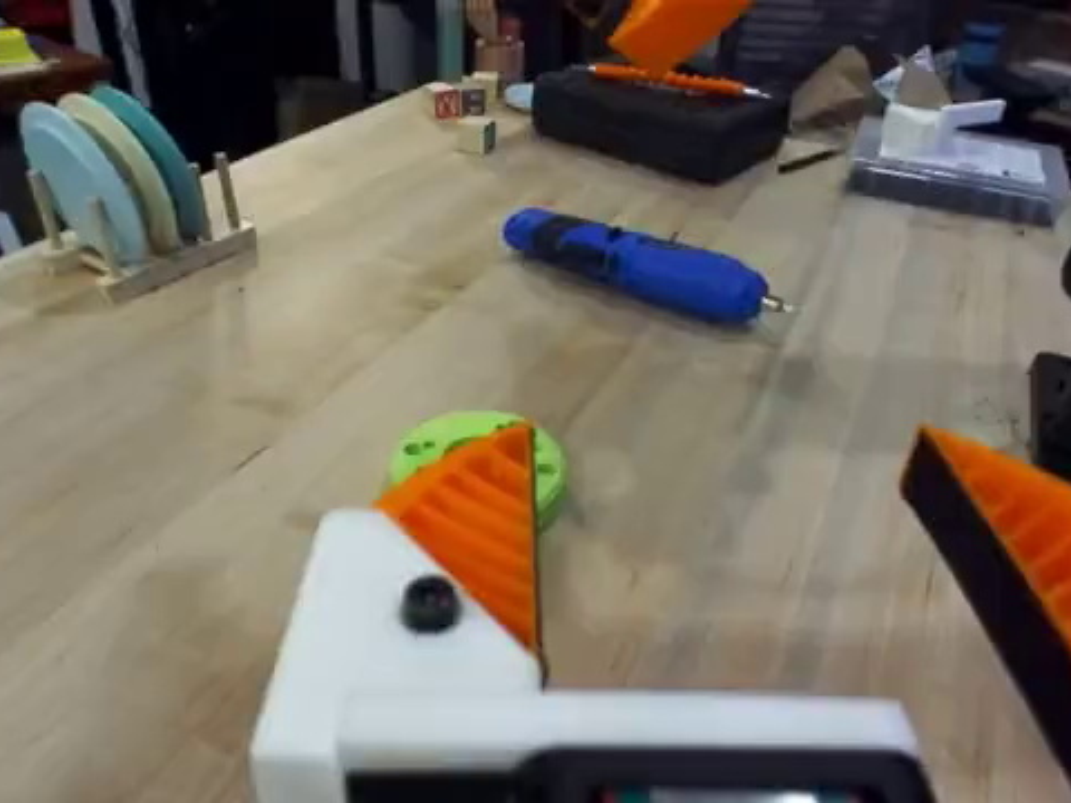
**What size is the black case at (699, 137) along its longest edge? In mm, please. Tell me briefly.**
I'd guess 258 mm.

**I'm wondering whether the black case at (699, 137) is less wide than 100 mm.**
yes

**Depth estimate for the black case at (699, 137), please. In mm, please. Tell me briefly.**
Its depth is about 767 mm.

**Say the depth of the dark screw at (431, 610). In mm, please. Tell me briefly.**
Approximately 124 mm.

